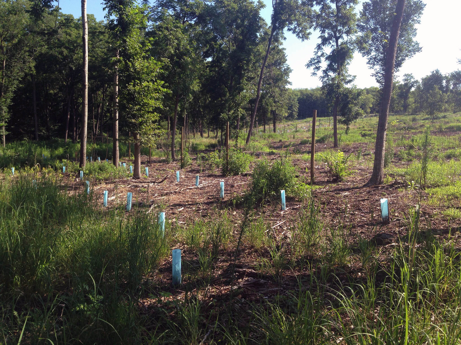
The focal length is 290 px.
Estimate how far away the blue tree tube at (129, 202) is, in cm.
525.4
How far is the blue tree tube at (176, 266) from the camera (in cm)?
280.7
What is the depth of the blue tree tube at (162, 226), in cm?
381.8
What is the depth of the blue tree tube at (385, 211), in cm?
418.4
